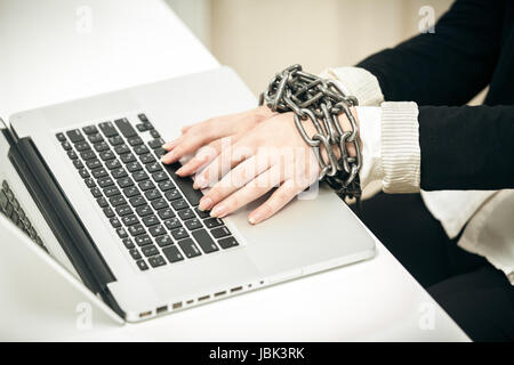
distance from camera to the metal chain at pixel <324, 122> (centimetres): 118.5
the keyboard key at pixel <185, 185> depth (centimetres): 119.7
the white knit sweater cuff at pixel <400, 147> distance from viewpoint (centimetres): 116.7
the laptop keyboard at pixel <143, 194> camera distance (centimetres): 117.6
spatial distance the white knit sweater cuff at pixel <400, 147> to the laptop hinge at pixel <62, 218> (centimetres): 40.7
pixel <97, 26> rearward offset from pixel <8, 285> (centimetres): 48.5
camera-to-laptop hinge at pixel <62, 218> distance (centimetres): 114.1
